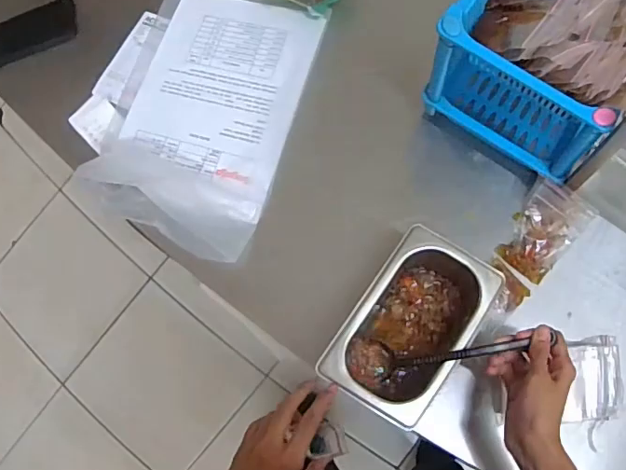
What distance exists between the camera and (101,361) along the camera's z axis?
1392 mm

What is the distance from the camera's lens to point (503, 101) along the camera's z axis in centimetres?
68.3

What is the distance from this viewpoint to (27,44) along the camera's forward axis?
75.4cm

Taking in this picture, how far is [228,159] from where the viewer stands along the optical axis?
683 millimetres

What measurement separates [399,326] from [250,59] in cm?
39.1

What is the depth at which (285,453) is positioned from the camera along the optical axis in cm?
47.4

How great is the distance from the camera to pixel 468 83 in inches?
27.20

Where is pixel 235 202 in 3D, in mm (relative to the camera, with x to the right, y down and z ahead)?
(-88, -36, 655)

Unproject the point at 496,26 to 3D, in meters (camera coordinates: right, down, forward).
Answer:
(0.191, -0.212, 0.545)

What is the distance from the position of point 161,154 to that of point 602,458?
2.113 feet

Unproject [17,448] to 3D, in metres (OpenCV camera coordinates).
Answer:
(-0.775, 0.605, 1.309)

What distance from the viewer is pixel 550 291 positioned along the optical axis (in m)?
0.633

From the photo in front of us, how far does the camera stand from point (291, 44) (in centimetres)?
72.9

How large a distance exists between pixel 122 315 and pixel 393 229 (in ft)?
3.208

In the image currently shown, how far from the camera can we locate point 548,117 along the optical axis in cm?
67.1
